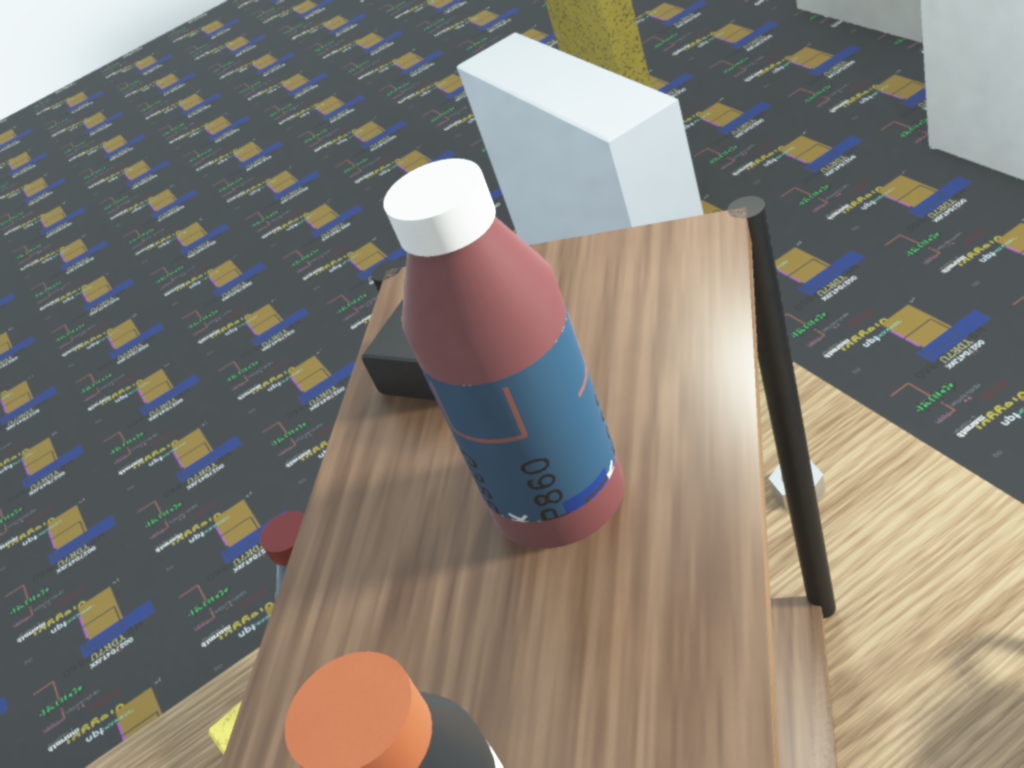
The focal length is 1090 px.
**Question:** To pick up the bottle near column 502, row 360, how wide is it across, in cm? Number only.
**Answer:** 4.8

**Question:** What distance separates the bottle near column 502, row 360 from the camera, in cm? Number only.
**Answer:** 32.7

